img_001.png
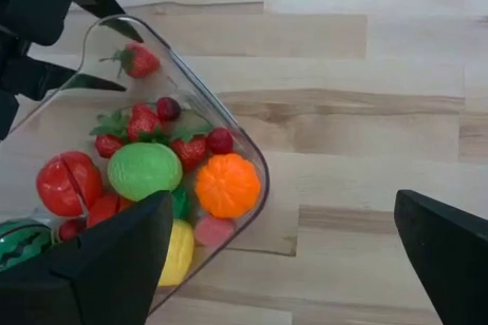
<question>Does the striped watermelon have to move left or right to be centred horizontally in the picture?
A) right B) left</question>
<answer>A</answer>
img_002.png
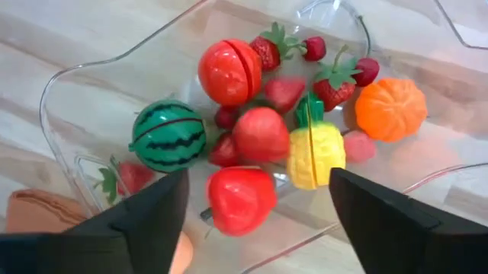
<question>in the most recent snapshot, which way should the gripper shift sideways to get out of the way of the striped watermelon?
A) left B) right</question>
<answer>B</answer>
